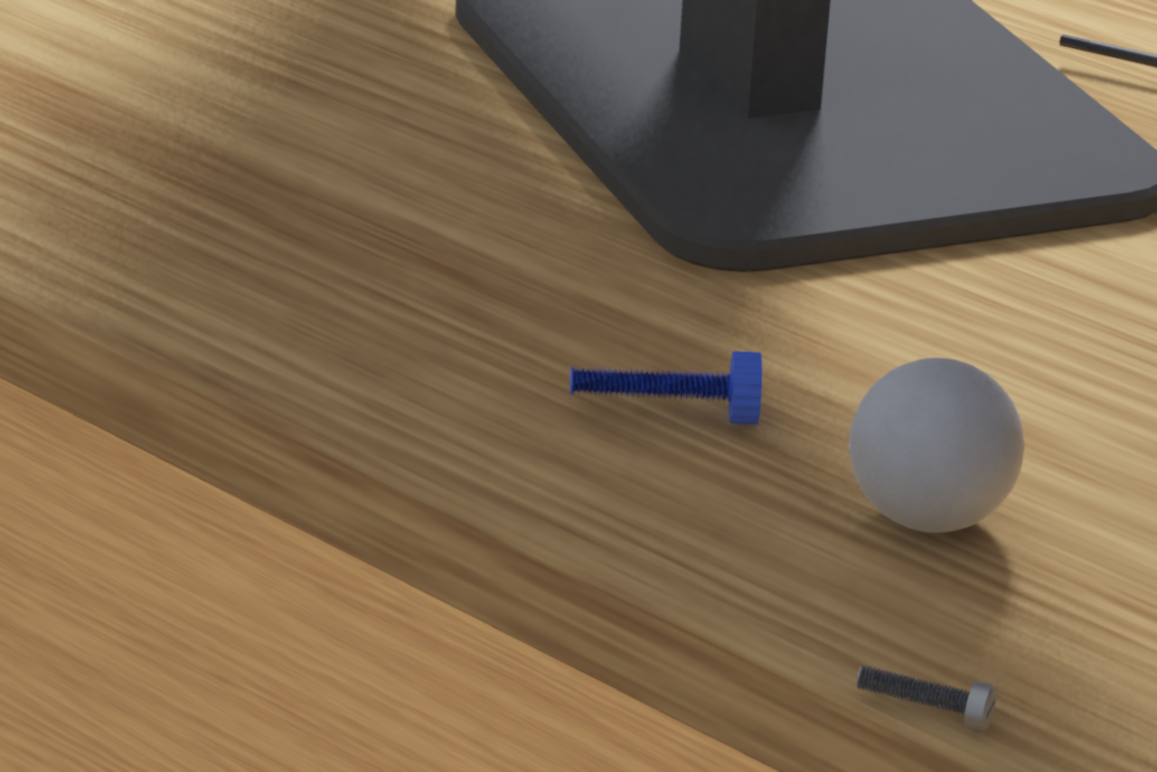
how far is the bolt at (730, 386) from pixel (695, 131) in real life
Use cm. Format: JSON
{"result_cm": 16.7}
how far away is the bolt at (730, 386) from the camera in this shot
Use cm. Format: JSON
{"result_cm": 92.9}
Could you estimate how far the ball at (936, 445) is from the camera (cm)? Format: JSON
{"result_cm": 86.3}
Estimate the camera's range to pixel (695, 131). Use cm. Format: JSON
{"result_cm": 107.7}
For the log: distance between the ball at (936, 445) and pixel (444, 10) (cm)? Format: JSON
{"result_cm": 37.0}
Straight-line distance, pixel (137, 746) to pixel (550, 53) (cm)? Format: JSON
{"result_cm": 102.7}
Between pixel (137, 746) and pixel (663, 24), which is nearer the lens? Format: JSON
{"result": "pixel (663, 24)"}
